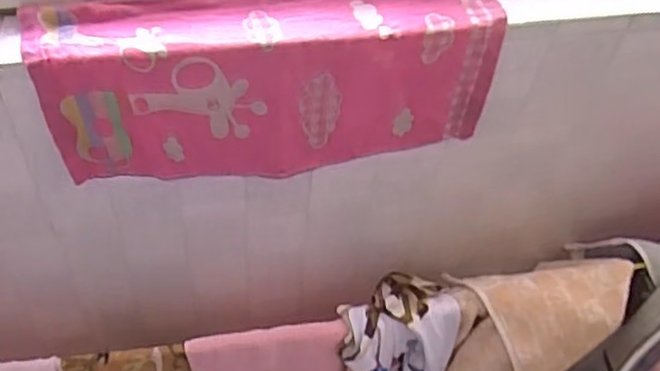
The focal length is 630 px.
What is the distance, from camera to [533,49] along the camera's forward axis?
634mm

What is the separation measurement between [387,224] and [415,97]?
0.201 m

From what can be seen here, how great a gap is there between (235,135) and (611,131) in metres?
0.423

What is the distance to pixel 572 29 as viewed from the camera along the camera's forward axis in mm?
631

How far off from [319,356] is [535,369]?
25.7 cm

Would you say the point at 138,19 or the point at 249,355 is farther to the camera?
the point at 249,355

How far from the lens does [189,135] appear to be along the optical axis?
0.623 m

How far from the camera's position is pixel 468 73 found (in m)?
0.640

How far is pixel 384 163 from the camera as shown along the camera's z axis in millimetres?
712

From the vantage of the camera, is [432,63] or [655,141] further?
[655,141]

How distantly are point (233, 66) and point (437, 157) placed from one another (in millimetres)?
262

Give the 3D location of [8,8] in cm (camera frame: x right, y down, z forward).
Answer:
(-30.3, -16.7, 57.4)

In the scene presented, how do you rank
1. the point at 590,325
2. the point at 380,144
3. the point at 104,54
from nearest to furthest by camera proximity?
the point at 104,54, the point at 380,144, the point at 590,325

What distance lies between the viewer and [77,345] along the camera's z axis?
2.821 ft

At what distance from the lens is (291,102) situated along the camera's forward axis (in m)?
0.618

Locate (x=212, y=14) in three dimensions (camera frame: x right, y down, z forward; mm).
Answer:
(-111, -159, 589)

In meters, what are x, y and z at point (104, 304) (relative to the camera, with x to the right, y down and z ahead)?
(-0.304, 0.160, 0.812)

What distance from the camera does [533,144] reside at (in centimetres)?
73.4

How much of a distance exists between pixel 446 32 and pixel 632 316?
1.466ft

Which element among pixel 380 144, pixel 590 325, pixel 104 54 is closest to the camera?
pixel 104 54

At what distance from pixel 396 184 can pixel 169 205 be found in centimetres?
26.3

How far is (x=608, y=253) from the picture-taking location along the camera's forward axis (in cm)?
83.4

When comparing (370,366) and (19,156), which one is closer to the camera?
(19,156)
